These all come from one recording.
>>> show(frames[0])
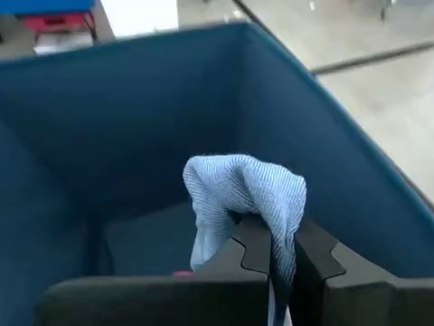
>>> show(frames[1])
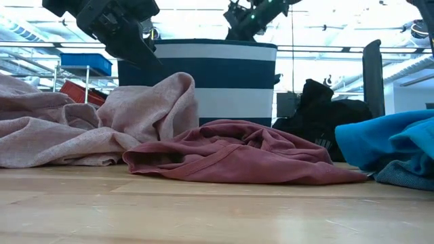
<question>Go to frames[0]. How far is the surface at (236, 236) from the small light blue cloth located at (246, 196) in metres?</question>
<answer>approximately 0.02m</answer>
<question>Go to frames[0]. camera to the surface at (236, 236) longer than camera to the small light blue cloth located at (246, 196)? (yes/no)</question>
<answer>no</answer>
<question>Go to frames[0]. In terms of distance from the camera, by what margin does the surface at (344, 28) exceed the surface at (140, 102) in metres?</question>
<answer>approximately 1.90m</answer>
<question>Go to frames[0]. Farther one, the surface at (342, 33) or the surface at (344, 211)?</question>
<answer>the surface at (342, 33)</answer>
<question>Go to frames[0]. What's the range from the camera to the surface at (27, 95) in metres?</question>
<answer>approximately 0.28m</answer>
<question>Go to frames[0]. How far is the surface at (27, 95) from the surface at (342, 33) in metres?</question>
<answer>approximately 2.41m</answer>
